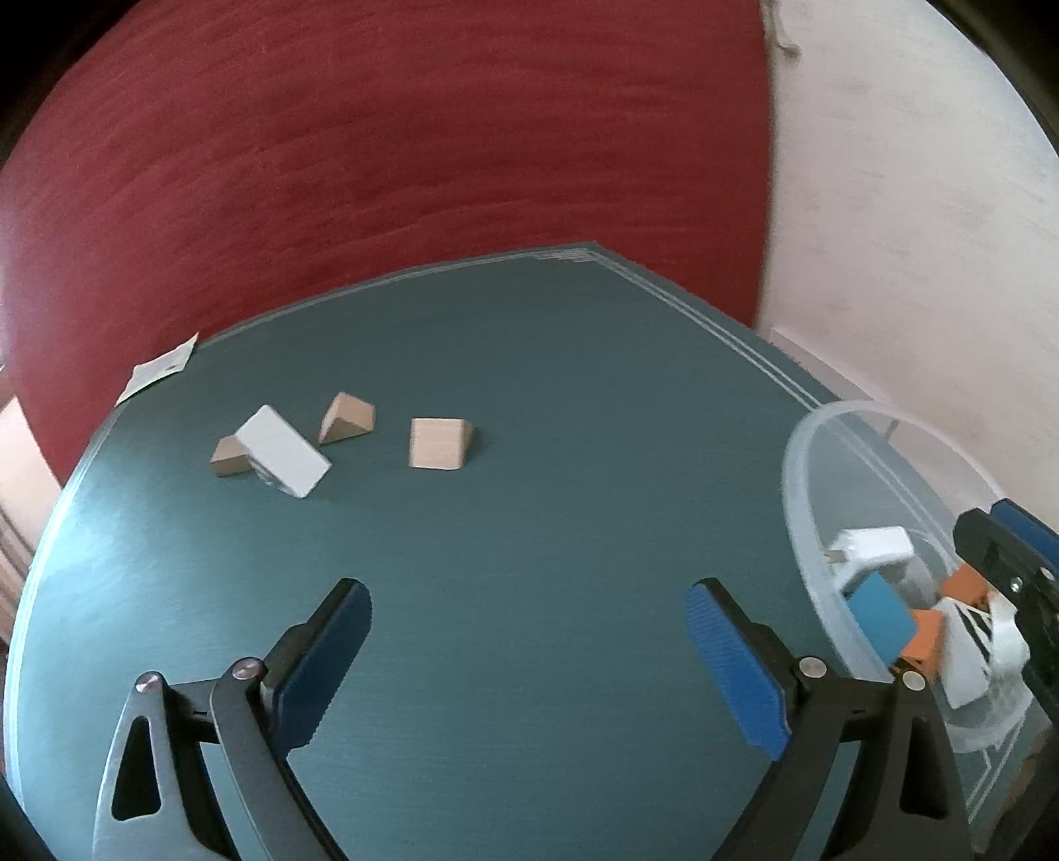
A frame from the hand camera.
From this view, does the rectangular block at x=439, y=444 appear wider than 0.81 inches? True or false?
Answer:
true
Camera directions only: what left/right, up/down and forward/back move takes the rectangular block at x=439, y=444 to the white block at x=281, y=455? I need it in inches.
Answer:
3.8 inches left, 0.3 inches down, 0.7 inches back
